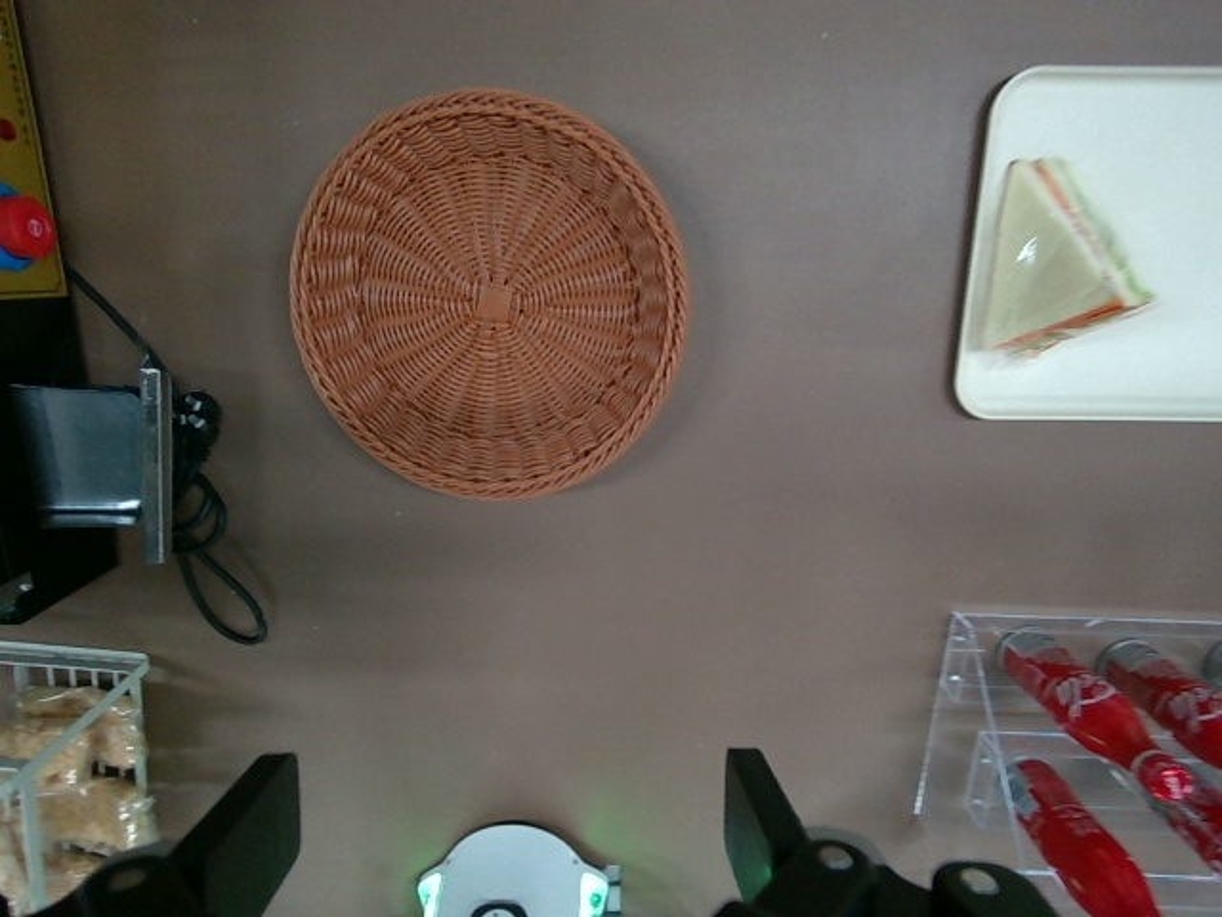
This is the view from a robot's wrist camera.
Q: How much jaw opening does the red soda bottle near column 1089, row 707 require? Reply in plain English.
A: Measured across, the red soda bottle near column 1089, row 707 comes to 5.0 cm.
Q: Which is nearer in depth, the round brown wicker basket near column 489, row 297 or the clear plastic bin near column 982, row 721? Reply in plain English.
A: Of the clear plastic bin near column 982, row 721 and the round brown wicker basket near column 489, row 297, the one nearer the lens is the round brown wicker basket.
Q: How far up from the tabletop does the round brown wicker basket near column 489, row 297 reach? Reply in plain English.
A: The round brown wicker basket near column 489, row 297 rises 5.7 cm from the tabletop.
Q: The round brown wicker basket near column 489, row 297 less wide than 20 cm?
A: no
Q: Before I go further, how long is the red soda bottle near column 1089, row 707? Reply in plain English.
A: At full length, the red soda bottle near column 1089, row 707 measures close to 18.0 cm.
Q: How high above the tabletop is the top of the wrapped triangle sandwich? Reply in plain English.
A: The top of the wrapped triangle sandwich is 4.9 cm above the tabletop.
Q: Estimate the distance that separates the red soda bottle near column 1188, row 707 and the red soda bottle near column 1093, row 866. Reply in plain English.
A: distance from the red soda bottle near column 1188, row 707 to the red soda bottle near column 1093, row 866 is roughly 18.0 cm
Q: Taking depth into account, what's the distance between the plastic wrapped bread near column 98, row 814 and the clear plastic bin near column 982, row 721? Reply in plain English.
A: The direct distance between the plastic wrapped bread near column 98, row 814 and the clear plastic bin near column 982, row 721 works out to 79.5 cm.
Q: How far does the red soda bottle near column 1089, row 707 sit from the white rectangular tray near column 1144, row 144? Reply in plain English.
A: The 3D distance between the white rectangular tray near column 1144, row 144 and the red soda bottle near column 1089, row 707 comes to 43.7 cm.
